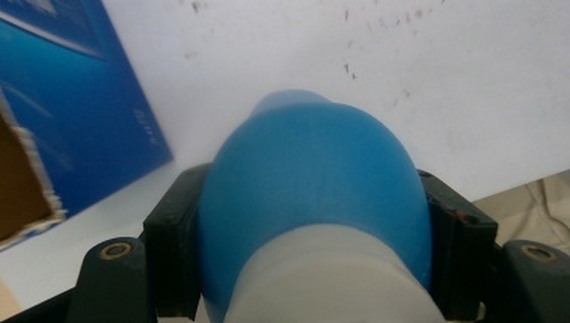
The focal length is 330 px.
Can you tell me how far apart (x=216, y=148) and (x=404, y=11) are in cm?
20.8

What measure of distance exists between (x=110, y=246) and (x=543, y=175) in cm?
38.2

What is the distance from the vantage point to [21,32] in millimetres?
174

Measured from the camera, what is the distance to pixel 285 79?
11.72 inches

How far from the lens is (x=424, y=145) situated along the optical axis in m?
0.313

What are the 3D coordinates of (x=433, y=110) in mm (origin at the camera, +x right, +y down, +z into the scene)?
(137, -47, 308)

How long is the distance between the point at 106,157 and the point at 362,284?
0.666ft

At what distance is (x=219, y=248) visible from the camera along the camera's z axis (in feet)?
0.246

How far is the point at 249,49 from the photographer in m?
0.292

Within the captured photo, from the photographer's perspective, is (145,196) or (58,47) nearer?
(58,47)

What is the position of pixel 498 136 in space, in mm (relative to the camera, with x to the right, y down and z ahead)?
(200, -23, 314)

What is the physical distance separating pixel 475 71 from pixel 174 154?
0.287 meters

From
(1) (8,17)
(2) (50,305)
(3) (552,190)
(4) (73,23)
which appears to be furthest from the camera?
(3) (552,190)

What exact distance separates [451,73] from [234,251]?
0.979ft

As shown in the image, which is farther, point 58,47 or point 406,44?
point 406,44

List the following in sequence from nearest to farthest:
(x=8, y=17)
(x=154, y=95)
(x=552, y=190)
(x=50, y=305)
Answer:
1. (x=50, y=305)
2. (x=8, y=17)
3. (x=154, y=95)
4. (x=552, y=190)

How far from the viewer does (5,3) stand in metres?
0.170

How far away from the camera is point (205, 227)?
7.8 cm

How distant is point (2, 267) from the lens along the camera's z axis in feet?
1.034

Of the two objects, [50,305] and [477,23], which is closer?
[50,305]

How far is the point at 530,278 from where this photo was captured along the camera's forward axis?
6.2cm

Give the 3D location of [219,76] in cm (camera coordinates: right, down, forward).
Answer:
(-6.0, -7.7, 29.5)
